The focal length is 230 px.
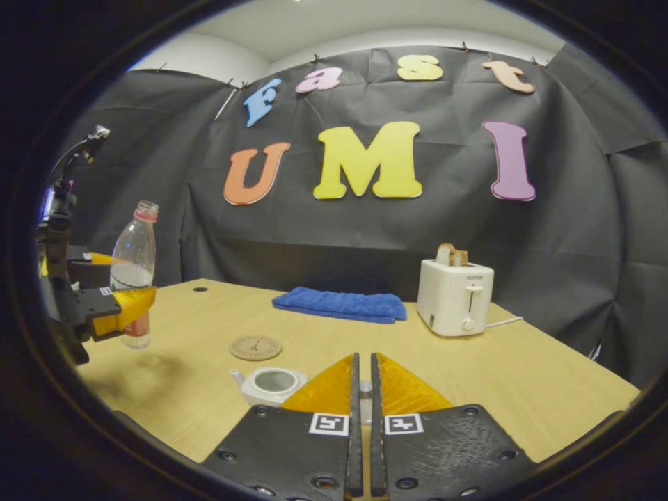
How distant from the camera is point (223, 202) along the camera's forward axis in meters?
0.89

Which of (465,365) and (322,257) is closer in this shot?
(465,365)

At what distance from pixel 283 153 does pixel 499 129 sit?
0.80m

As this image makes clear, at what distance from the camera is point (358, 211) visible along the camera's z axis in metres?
0.73

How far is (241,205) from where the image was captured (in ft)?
2.87

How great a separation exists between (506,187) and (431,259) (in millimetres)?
358

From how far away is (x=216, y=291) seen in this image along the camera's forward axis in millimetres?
751

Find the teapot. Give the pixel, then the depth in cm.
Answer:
[269, 383], 19.4 cm

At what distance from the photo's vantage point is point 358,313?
0.57m

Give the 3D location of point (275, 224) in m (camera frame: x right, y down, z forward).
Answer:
(-0.214, -0.112, 0.825)

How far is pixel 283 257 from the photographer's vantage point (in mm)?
818

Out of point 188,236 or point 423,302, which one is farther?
point 188,236

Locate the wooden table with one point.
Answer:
[533, 390]

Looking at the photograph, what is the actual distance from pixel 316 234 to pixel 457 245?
45.7 centimetres

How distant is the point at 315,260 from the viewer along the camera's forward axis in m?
0.78

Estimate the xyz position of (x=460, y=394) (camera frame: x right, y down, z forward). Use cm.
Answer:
(16.4, 21.5, 21.3)

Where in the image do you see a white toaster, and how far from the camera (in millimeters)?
(454, 298), 405 millimeters

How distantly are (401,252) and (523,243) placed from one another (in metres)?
0.40

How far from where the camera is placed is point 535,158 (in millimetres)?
467

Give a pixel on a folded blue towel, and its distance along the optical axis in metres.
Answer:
(337, 305), 0.633 metres

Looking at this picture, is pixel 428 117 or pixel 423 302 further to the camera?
pixel 428 117
